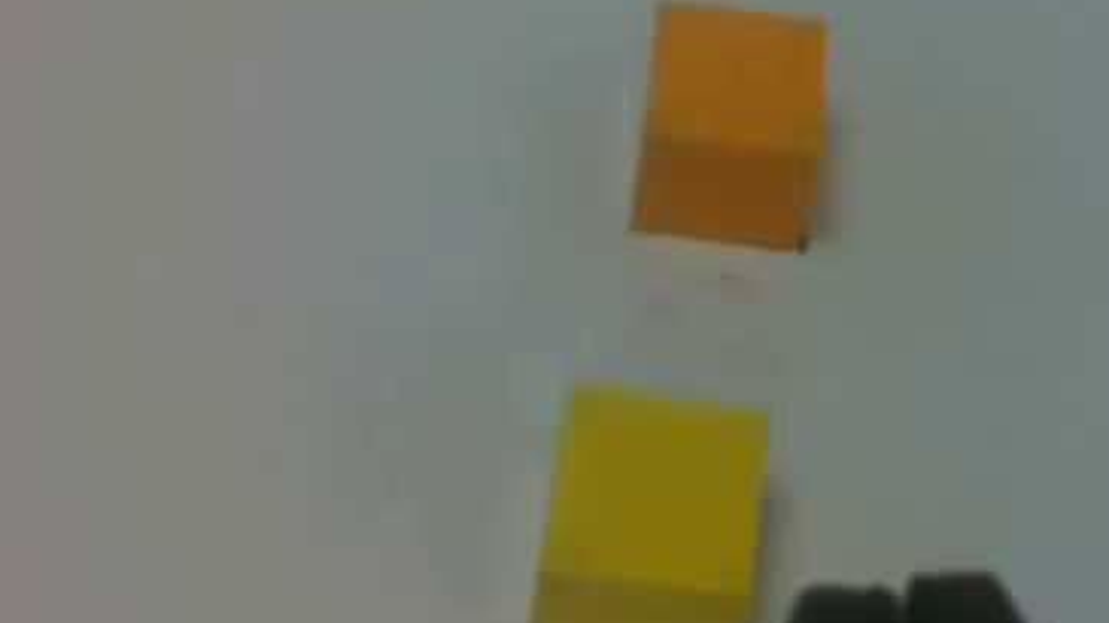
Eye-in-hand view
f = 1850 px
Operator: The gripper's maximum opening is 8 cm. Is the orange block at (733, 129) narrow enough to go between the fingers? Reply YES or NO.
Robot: YES
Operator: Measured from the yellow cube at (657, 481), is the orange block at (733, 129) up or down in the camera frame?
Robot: up
